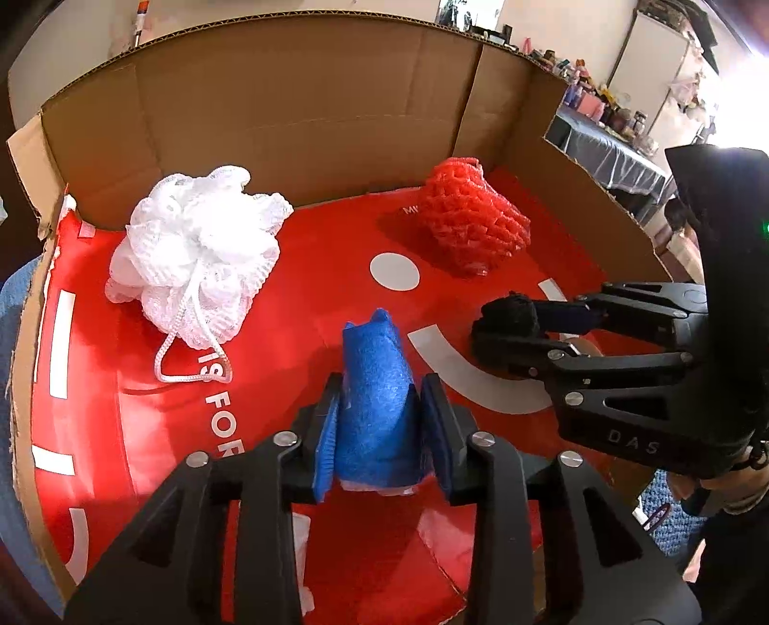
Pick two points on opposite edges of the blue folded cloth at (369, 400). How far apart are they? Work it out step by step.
Real size ≈ 2.8 cm
Opposite edges: (340, 399), (418, 403)
Size in pixels = √((418 − 340)² + (403 − 399)²) = 78 px
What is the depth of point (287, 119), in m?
0.141
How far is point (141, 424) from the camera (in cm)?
9.5
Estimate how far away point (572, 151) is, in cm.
62.2
